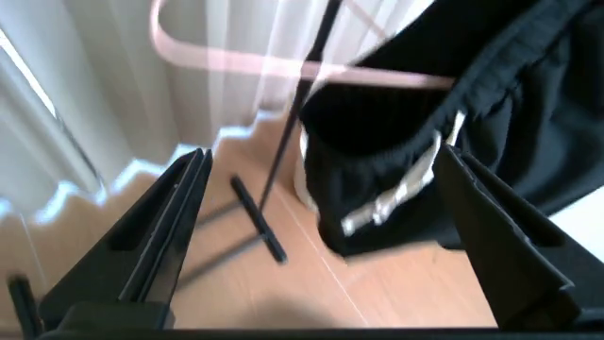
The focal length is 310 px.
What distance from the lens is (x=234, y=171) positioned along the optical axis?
4.460ft

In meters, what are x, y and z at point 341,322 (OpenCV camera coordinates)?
(0.157, 0.555, 1.124)

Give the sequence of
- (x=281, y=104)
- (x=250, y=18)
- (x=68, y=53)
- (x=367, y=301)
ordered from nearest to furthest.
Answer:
1. (x=68, y=53)
2. (x=250, y=18)
3. (x=367, y=301)
4. (x=281, y=104)

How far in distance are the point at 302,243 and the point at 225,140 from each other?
59.2cm

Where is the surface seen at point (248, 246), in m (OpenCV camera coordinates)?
(-0.194, 0.294, 1.197)

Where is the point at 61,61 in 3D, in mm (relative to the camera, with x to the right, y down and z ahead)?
(-569, -264, 734)

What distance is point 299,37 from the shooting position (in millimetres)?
1162

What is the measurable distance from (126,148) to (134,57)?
0.417m

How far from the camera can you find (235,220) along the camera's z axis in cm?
124.3

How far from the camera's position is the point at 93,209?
45.02 inches

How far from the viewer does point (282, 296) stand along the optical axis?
112.9cm

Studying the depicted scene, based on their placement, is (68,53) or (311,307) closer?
(68,53)

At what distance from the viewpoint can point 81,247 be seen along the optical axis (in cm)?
106.3

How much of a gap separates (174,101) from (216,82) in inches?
6.47

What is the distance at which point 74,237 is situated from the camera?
1.078 meters

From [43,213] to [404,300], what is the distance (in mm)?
1388

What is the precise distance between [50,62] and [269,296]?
0.946 metres

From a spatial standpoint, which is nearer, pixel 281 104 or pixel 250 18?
pixel 250 18

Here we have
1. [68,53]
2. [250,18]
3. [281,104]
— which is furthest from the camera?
[281,104]

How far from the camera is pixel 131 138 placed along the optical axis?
1103 mm

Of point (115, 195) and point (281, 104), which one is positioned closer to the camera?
point (115, 195)

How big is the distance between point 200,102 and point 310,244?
70.3cm

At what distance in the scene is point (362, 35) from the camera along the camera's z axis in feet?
4.614
